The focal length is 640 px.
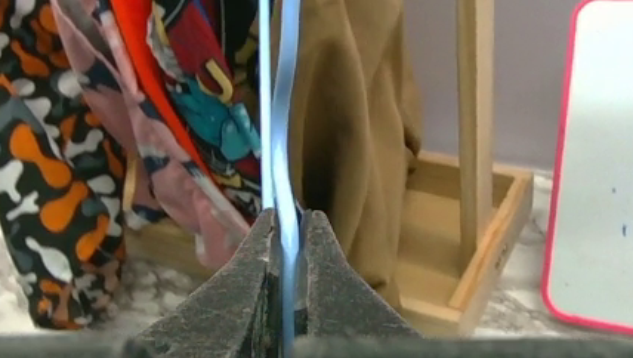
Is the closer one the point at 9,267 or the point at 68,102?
the point at 68,102

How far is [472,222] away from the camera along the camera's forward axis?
1.973 ft

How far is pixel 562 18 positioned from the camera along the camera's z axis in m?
0.681

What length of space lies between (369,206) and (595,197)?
0.832 ft

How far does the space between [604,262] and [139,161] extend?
15.91 inches

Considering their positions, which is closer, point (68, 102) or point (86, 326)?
point (68, 102)

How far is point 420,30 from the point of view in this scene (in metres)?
0.772

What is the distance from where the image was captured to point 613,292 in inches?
21.82

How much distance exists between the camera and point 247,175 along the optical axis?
440 mm

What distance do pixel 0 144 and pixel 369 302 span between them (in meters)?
0.500

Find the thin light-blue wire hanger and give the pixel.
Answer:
(283, 108)

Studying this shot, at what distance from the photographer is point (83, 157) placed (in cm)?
55.3

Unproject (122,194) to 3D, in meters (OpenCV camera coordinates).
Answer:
(-0.171, 0.013, 0.568)

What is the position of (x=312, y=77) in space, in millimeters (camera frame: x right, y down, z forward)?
(-2, -61, 379)

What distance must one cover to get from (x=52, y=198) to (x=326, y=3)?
30.6cm

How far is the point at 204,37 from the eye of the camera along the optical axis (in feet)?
1.238

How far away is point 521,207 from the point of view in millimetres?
671

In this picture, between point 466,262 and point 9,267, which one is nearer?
point 466,262
